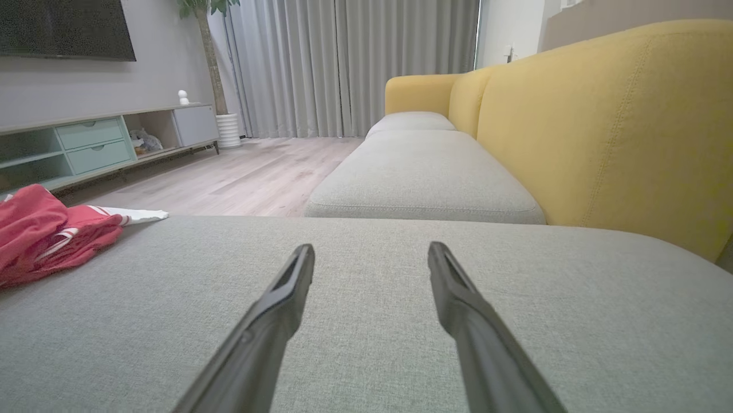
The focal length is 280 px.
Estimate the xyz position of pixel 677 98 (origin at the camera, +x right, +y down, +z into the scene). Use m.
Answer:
(0.495, -0.208, 0.421)

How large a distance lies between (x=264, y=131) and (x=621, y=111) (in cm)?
393.0

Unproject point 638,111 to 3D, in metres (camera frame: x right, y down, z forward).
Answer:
(0.448, -0.196, 0.448)

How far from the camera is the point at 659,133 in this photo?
1.462 feet

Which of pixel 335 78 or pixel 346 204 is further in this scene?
pixel 335 78

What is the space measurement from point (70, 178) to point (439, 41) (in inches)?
135.66

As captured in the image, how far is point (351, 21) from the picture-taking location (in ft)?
10.220

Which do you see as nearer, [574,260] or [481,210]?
[574,260]

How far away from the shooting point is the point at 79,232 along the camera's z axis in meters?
0.359

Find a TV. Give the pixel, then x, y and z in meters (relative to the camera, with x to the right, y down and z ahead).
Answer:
(63, 28), at (-1.967, -1.301, 1.681)

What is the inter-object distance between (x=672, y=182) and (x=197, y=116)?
3101 millimetres

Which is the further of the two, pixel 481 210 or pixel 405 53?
pixel 405 53

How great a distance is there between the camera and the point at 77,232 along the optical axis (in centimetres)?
35.8

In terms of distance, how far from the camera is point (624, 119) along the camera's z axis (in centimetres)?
46.2

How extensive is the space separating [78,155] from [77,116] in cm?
51.1

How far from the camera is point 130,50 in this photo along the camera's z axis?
2.148 metres

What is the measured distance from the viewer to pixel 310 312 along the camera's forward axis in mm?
263

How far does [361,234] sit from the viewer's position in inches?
15.89
